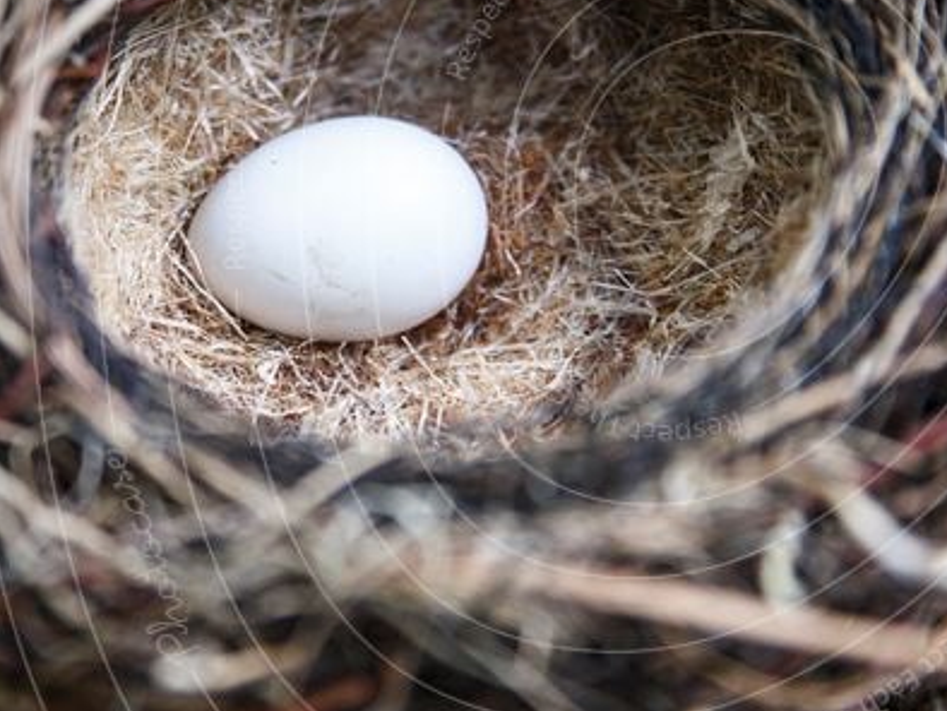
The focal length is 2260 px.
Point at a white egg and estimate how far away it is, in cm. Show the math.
Location: (342, 231)
Opposite edges: (193, 253), (484, 207)
Size in pixels = √((484 - 193)² + (253 - 207)²) = 295 px
Real size ≈ 2.6 cm
Distance from the camera = focal length × real size / size in pixels = 2260 × 2.6 / 295 = 19.9 cm
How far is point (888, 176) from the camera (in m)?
0.182
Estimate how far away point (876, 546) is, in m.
0.161
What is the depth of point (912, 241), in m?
0.178
